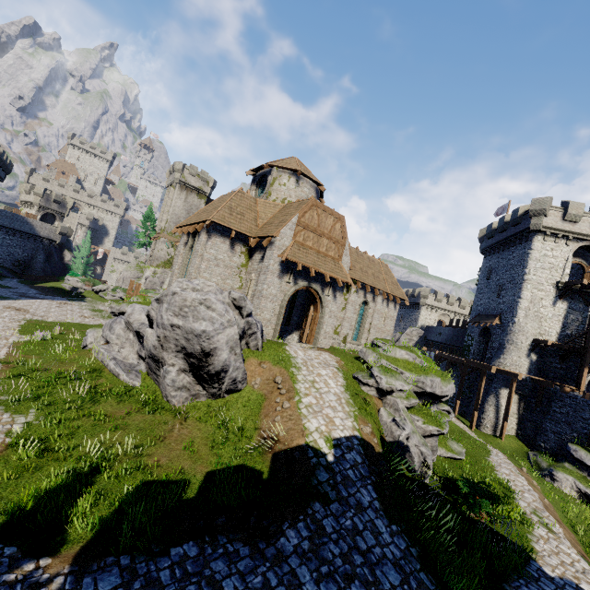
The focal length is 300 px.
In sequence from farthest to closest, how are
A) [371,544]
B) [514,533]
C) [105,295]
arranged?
[105,295], [514,533], [371,544]

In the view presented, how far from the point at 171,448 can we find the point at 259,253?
11893 mm

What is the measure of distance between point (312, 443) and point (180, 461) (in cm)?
456

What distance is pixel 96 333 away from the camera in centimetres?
1841

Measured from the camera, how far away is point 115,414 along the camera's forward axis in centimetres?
1178

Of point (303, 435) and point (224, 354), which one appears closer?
point (303, 435)

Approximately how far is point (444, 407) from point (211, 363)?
1839 centimetres

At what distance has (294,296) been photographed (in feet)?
94.5

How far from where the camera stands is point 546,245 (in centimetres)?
2870

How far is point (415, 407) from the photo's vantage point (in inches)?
636

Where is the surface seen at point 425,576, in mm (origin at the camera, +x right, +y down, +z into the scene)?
(3296, 7115, 7453)

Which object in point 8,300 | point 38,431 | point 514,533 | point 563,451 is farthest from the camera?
point 8,300

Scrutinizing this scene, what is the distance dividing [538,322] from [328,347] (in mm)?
22132

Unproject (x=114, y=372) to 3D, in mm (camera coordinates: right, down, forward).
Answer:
(-9040, 3907, 14797)

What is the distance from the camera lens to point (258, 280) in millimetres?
17781

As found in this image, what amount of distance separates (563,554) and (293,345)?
1387 centimetres

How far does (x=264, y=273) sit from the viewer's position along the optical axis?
57.3 ft

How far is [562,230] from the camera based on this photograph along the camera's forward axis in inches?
1111

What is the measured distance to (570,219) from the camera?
27.9 meters

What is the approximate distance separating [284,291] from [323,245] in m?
4.23

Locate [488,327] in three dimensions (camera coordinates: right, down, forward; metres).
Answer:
(22.01, 3.73, 33.62)

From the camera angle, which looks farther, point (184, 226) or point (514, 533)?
point (184, 226)

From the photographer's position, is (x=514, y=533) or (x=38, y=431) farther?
(x=514, y=533)
